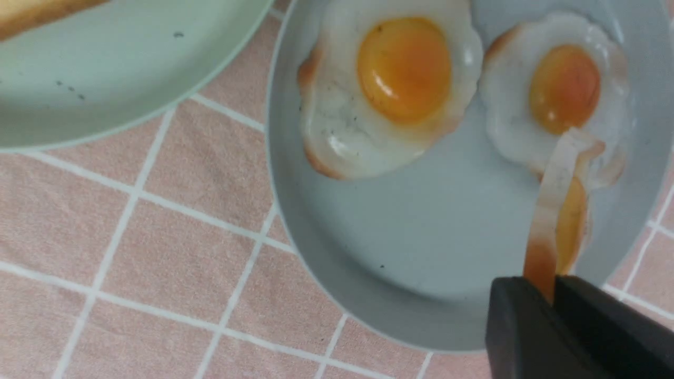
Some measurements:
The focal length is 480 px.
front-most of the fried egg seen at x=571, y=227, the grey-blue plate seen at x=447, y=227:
The fried egg
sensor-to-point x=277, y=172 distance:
173 mm
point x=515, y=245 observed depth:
223 mm
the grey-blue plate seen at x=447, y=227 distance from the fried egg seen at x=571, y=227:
96 mm
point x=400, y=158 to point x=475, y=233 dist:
53 mm
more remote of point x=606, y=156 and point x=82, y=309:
Point x=606, y=156
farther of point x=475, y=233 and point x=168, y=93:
Point x=475, y=233
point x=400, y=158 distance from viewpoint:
197 mm
